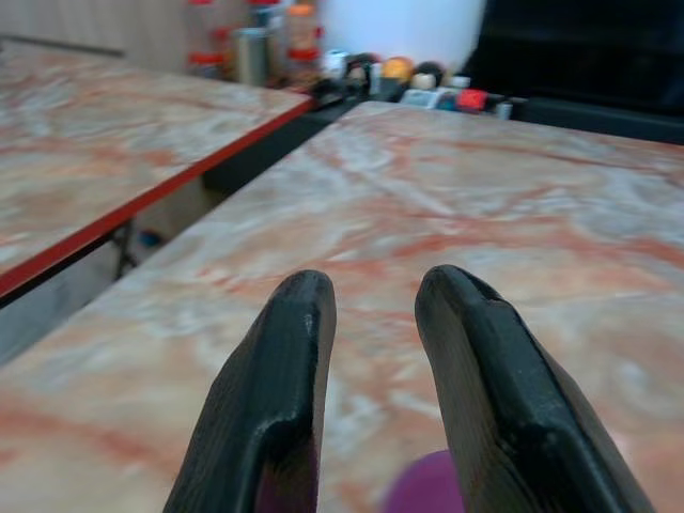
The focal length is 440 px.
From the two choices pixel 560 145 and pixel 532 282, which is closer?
pixel 532 282

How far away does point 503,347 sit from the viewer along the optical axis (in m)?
0.066

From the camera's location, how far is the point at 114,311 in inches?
13.90

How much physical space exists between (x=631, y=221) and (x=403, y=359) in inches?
13.58

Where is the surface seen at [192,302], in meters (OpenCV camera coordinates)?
(-0.129, 0.040, 0.363)

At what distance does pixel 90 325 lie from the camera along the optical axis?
0.341m

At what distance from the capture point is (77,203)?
49.6cm

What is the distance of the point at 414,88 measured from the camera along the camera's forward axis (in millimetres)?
1300

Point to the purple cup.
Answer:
(428, 485)

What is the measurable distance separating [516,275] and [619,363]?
112 mm

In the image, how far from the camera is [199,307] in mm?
358

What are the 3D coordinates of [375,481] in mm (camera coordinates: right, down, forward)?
(16, 128, 245)

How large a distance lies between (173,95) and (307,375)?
92.5cm

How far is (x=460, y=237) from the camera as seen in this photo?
17.67 inches

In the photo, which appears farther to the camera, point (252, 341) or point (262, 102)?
point (262, 102)

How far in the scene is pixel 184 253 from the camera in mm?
420

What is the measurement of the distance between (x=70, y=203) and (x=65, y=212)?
0.020m

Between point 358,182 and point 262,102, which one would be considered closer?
point 358,182
